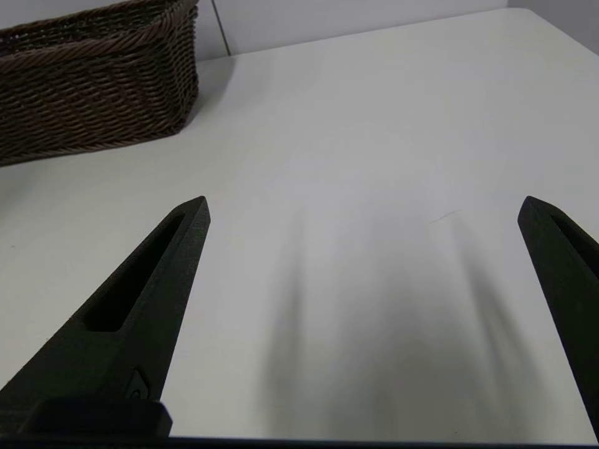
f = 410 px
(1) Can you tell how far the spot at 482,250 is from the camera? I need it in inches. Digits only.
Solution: 9.9
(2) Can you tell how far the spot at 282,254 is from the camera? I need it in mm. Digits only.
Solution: 273
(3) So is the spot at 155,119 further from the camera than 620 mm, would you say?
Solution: no
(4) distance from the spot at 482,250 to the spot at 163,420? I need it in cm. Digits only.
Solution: 23.1
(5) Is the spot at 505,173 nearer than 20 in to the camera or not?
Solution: yes
